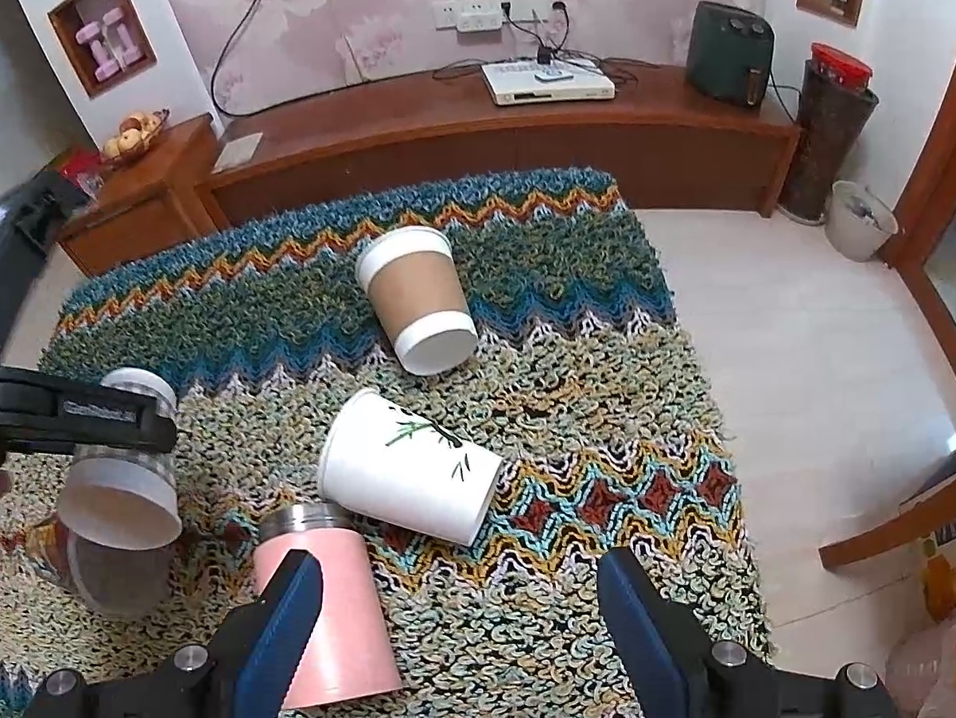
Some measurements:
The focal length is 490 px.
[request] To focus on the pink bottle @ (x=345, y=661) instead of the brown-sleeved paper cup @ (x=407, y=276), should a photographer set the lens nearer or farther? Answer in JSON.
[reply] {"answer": "nearer"}
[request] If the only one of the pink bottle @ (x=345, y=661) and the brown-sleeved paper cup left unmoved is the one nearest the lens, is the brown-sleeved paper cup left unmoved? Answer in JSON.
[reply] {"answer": "no"}
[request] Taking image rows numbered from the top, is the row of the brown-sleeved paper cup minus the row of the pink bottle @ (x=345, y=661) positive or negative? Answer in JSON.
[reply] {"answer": "negative"}
